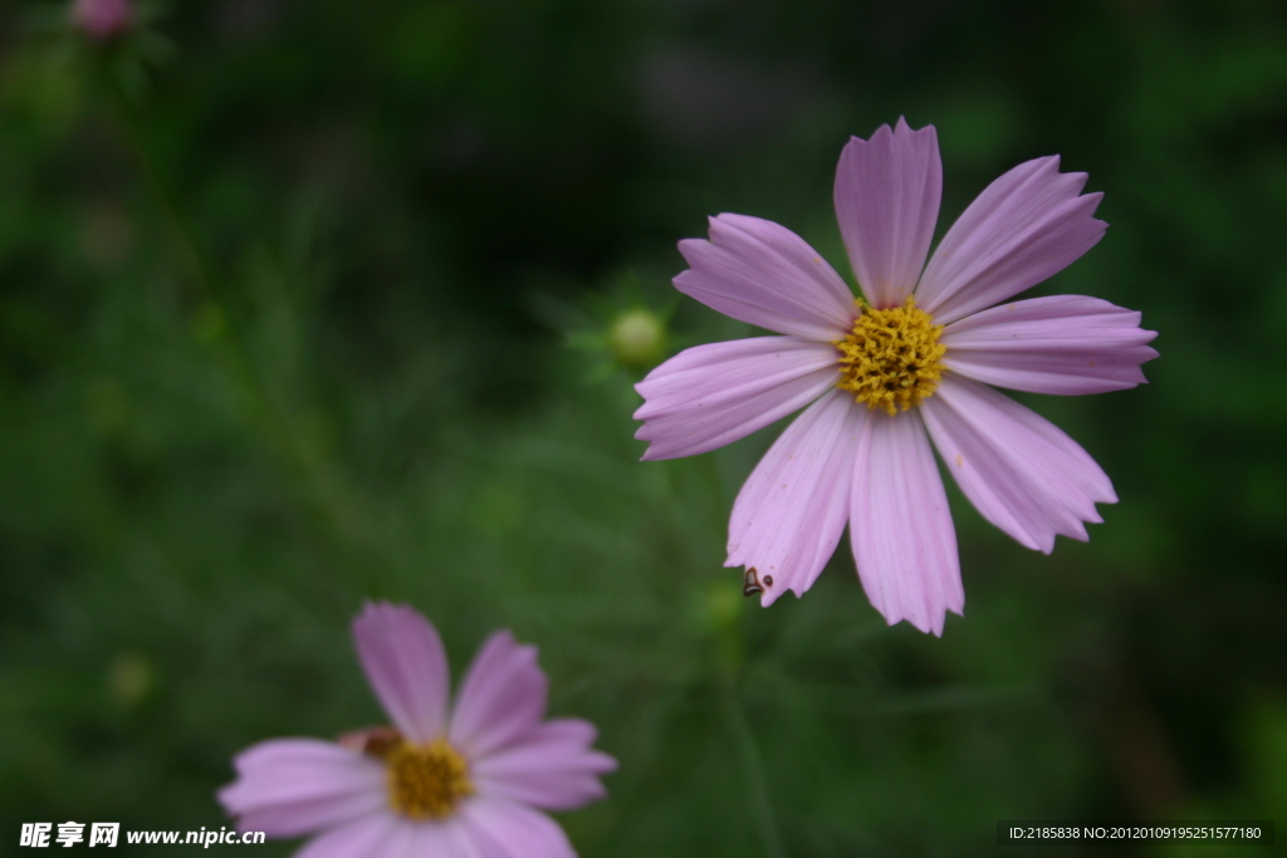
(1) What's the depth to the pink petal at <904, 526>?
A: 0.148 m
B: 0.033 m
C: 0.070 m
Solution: A
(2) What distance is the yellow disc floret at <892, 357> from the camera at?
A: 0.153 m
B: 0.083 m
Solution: A
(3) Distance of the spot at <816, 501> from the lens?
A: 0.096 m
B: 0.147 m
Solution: B
